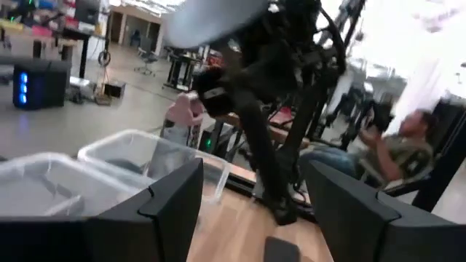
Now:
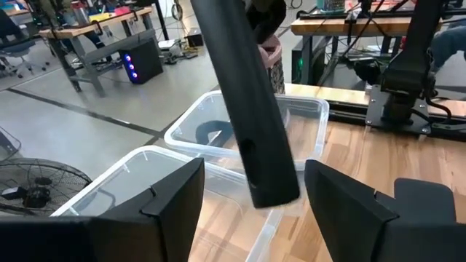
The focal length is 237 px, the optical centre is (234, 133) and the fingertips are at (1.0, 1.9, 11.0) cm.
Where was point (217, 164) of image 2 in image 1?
[134, 186]
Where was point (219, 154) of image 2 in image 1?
[136, 178]
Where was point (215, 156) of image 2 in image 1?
[132, 179]
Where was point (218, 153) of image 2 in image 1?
[134, 177]
